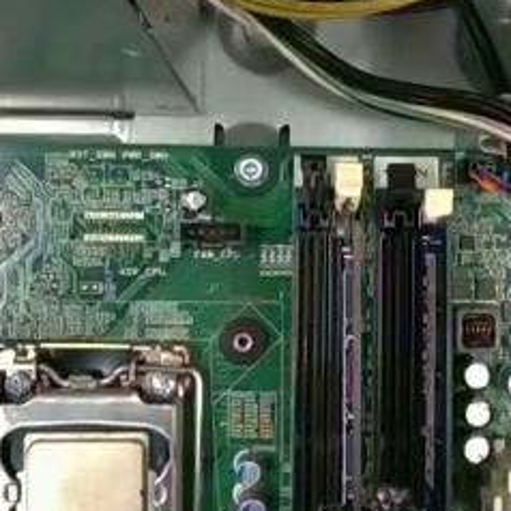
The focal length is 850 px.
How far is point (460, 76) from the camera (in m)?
0.231
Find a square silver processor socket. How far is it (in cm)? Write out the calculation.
Location: (86, 507)
Edge pixels: (22, 500), (149, 500)
Apparent size = 149 - 22 = 127 px
Actual size ≈ 3.1 cm
Distance from the camera = focal length × actual size / apparent size = 850 × 3.1 / 127 = 20.7 cm
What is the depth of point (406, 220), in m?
0.206
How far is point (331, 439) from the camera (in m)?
0.211
